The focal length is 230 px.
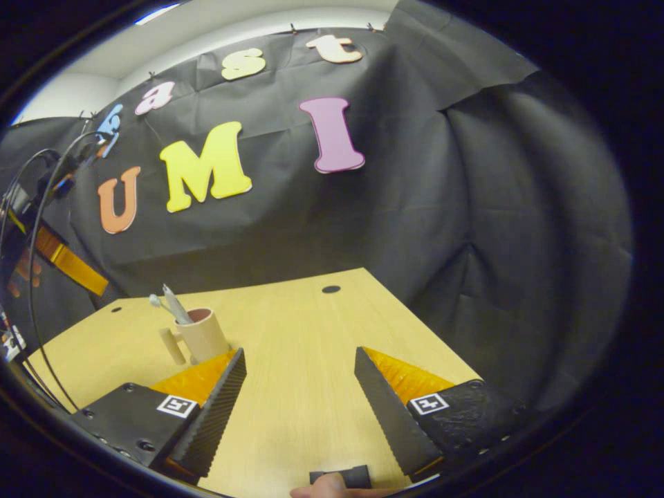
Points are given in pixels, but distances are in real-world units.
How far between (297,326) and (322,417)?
0.258 meters

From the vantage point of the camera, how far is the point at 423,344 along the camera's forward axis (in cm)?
31.5

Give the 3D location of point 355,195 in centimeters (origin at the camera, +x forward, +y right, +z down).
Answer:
(68.2, 7.9, -19.1)

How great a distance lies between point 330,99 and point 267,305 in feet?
2.595

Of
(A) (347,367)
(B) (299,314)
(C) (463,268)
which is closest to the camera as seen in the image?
(A) (347,367)

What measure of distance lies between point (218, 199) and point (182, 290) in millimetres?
425

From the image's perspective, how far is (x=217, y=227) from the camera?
0.680 meters

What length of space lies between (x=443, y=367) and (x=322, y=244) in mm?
550

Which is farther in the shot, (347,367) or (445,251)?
(445,251)

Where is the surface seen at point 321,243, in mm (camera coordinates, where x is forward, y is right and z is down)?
(717, -32, -19)

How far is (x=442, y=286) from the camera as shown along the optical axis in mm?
683

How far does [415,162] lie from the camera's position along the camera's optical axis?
654 millimetres

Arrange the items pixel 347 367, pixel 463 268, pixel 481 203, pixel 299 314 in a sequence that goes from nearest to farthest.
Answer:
pixel 347 367
pixel 299 314
pixel 481 203
pixel 463 268

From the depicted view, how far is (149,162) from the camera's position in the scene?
2.094ft

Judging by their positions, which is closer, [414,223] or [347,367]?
[347,367]

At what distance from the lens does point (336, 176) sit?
665 millimetres

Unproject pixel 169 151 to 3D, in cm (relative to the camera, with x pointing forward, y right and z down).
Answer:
(63.9, -64.2, -46.8)

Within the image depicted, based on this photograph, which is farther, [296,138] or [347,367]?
[296,138]

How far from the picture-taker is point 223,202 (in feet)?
2.220

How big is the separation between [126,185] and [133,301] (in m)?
0.610

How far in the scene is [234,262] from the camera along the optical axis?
0.703 m

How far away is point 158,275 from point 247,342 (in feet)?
1.980

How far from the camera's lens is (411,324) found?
385mm
